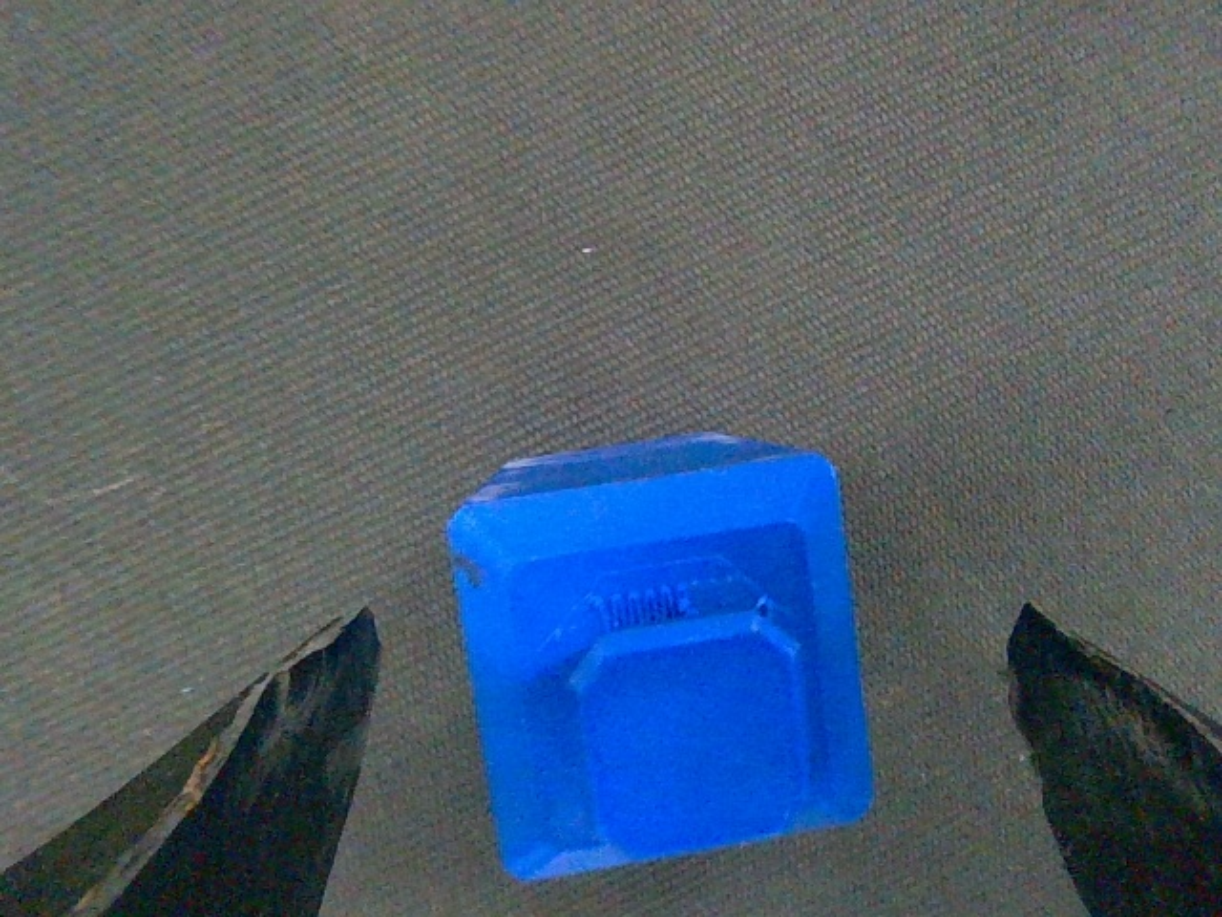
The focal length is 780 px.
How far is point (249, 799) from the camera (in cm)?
7.4
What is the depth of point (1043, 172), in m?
0.166
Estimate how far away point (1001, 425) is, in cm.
16.8
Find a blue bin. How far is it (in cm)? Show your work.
Location: (655, 600)
Opposite edges: (473, 679), (851, 616)
Span in the image = √((851 − 473)² + (679 − 616)²) = 383 px
Real span ≈ 4.3 cm
Distance = focal length × real span / span in the image = 780 × 4.3 / 383 = 8.8 cm
